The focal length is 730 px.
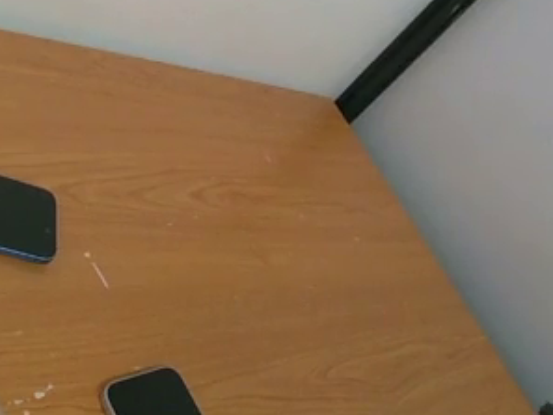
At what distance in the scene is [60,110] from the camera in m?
0.638

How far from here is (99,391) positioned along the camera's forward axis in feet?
1.577

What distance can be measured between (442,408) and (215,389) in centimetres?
27.0

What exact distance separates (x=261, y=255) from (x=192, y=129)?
0.158 m

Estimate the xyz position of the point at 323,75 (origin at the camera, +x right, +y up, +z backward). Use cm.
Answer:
(6.0, 17.7, -98.6)

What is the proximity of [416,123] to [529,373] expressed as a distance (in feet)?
1.104

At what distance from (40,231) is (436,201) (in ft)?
1.913

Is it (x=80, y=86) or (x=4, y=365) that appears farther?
(x=80, y=86)

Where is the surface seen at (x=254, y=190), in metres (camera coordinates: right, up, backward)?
(-0.024, 0.018, -0.756)

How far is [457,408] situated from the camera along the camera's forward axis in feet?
2.426

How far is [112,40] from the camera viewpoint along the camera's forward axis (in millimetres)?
753

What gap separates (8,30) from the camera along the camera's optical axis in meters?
0.674

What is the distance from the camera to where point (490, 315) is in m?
0.911

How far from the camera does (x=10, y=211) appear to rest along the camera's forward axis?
0.514 m

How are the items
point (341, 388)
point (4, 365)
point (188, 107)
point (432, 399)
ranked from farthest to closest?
point (188, 107)
point (432, 399)
point (341, 388)
point (4, 365)

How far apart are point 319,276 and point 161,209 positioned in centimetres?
18.1

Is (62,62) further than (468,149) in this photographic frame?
No

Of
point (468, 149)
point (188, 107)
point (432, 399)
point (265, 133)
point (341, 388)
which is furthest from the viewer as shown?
point (468, 149)

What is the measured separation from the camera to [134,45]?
0.774m

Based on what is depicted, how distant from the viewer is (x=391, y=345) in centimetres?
73.4

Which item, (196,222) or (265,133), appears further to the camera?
(265,133)

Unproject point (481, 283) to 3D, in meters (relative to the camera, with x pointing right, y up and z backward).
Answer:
(0.242, -0.091, -0.920)

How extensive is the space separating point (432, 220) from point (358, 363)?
1.100 feet
